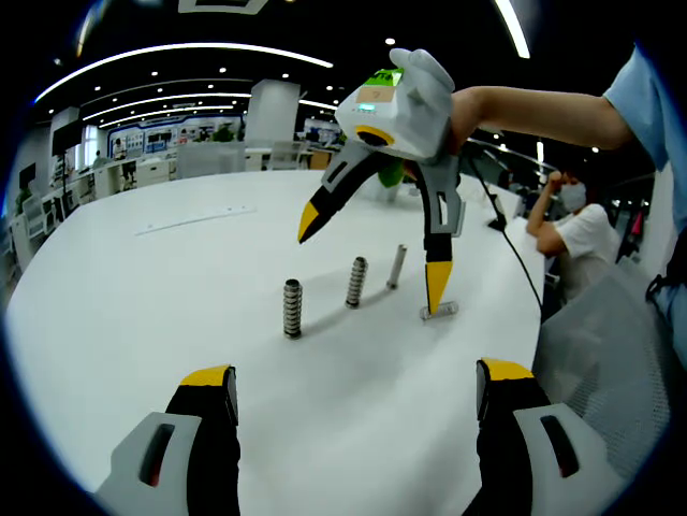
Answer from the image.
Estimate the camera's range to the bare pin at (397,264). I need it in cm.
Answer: 28.6 cm.
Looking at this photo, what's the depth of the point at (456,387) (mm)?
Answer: 170 mm.
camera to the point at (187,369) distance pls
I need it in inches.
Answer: 5.4 in.
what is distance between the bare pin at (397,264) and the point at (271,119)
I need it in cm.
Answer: 565.8 cm.
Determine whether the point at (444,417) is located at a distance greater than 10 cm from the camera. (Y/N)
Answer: Y.
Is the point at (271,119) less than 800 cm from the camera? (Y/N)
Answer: Y.
